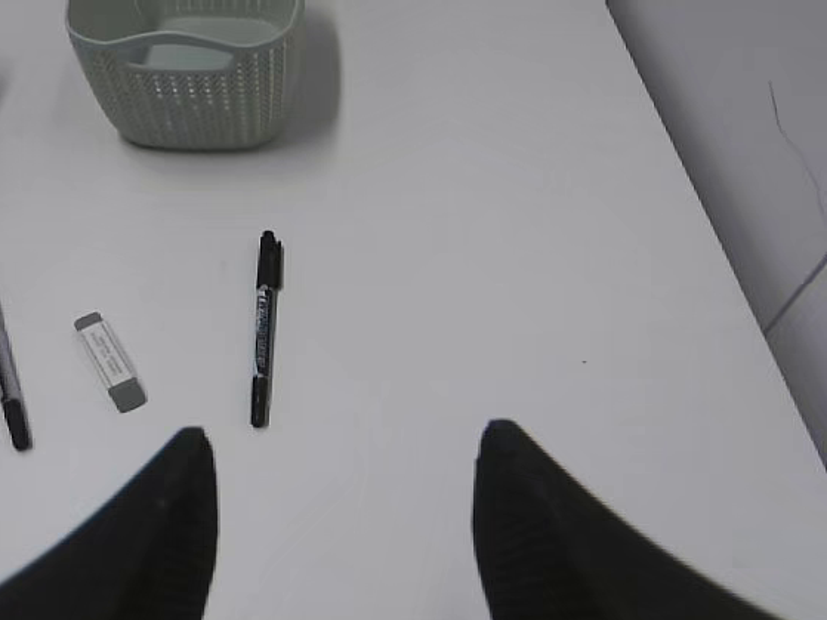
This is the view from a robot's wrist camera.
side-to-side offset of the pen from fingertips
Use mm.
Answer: 44 millimetres to the left
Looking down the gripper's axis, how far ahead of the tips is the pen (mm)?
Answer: 274 millimetres
